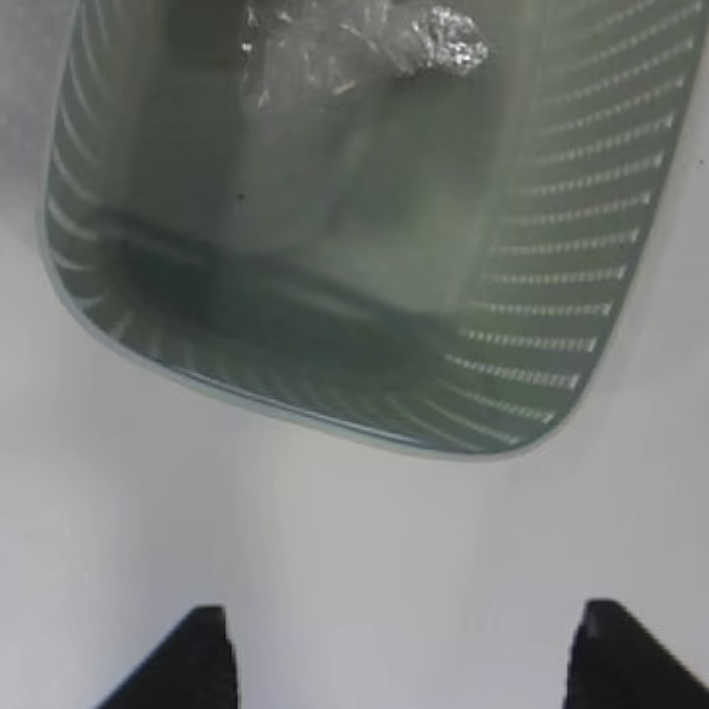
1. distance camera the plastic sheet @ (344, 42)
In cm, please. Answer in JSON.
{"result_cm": 30.2}
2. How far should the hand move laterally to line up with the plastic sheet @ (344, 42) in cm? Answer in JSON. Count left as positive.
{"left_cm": 1.2}
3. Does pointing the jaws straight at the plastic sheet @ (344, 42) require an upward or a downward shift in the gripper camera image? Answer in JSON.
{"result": "up"}
